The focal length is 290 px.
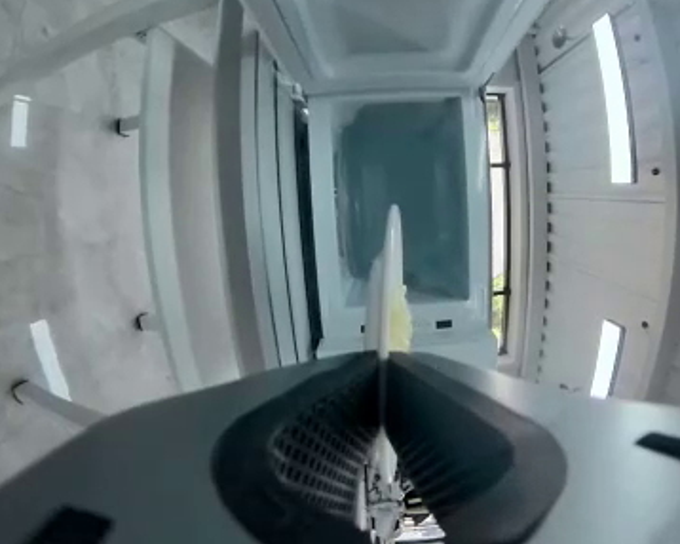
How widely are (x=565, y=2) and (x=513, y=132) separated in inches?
59.29

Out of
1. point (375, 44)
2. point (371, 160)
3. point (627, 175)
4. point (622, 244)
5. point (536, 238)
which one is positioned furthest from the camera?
point (536, 238)

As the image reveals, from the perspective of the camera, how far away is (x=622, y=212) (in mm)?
1558

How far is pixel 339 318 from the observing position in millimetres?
376

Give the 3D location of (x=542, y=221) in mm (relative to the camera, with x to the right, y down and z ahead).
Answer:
(2250, -494, 2691)

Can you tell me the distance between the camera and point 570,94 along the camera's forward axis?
1.83 meters

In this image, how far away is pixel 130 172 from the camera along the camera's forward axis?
2.807ft

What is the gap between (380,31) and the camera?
193mm

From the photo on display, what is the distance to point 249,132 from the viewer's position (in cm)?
23.4

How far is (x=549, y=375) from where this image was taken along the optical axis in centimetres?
285.9

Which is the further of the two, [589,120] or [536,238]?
[536,238]

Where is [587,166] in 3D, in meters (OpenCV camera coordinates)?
(2.191, -0.858, 1.859)

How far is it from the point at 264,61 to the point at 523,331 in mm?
3798

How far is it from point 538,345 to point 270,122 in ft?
12.76

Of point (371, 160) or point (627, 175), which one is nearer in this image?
point (371, 160)

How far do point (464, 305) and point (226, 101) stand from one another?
13.88 inches

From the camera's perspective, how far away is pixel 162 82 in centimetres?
32.1
